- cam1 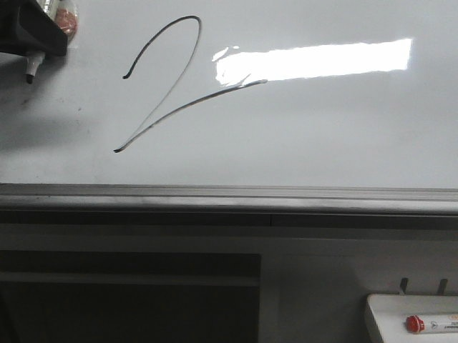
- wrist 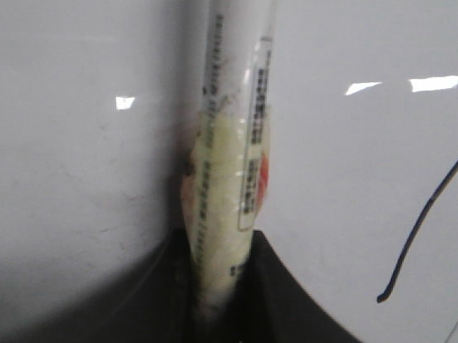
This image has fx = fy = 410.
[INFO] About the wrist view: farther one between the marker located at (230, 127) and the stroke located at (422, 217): The stroke.
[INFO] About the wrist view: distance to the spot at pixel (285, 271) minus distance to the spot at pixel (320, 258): -37 mm.
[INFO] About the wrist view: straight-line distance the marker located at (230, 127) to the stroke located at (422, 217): 90 mm.
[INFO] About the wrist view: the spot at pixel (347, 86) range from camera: 117 mm.
